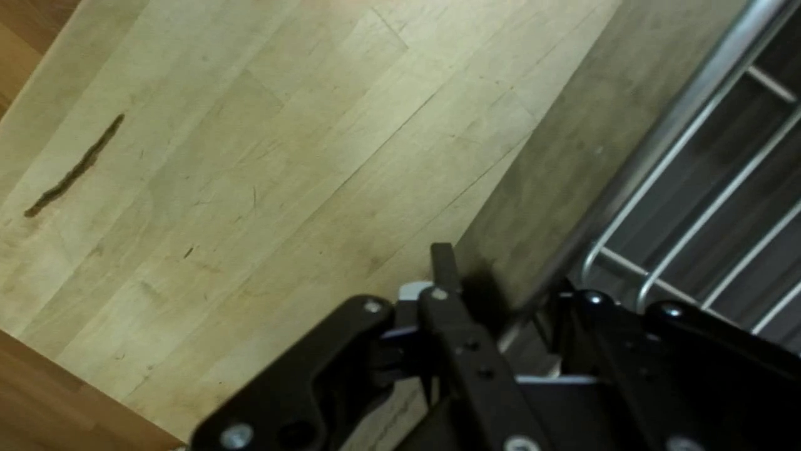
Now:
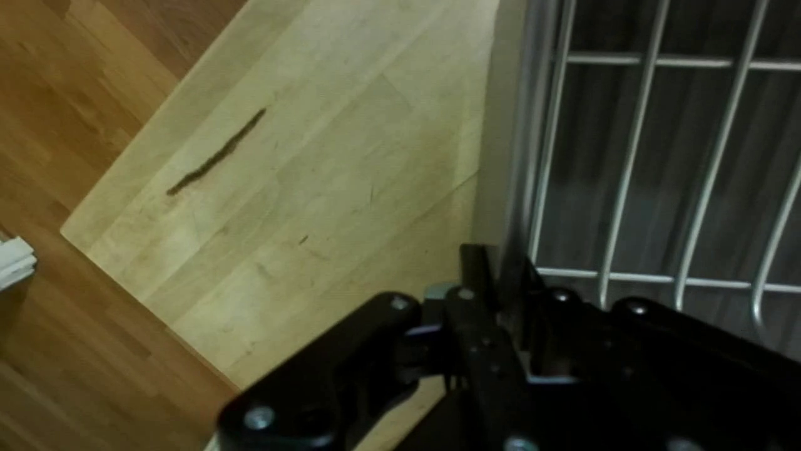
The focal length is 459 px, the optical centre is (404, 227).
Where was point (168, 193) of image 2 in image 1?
[26, 215]
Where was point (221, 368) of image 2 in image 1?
[118, 398]
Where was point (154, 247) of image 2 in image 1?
[20, 276]
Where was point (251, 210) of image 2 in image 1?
[125, 225]
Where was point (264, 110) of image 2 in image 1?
[122, 116]
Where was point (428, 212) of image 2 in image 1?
[317, 211]
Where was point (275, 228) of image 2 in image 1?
[154, 243]
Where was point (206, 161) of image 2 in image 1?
[64, 177]
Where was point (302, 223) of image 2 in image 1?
[184, 235]
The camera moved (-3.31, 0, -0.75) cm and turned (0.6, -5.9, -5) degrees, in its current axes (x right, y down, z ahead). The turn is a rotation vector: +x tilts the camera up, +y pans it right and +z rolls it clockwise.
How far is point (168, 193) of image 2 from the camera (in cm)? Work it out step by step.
Match in image 1: (26, 215)
Lens distortion: small
Without the rotation = (26, 215) rotated by (-0.6, 5.9, 5) degrees = (102, 192)
Disparity in x = 102 − 168 = -66 px
Pixels from centre = 102 − 404 = -302 px
Depth = (focal length × move right − pixels from centre × move ahead) / disparity = (459 × (-3.31) − (-302) × (-0.75)) / (-66) = (-1519.29 − 226.5) / (-66) = -1745.79 / (-66) = 26.5 cm
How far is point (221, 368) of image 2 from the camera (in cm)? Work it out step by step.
Match in image 1: (118, 398)
Lens distortion: small
Without the rotation = (118, 398) rotated by (-0.6, 5.9, 5) degrees = (166, 371)
Disparity in x = 166 − 221 = -55 px
Pixels from centre = 166 − 404 = -238 px
Depth = (focal length × move right − pixels from centre × move ahead) / disparity = (459 × (-3.31) − (-238) × (-0.75)) / (-55) = (-1519.29 − 178.5) / (-55) = -1697.79 / (-55) = 30.9 cm
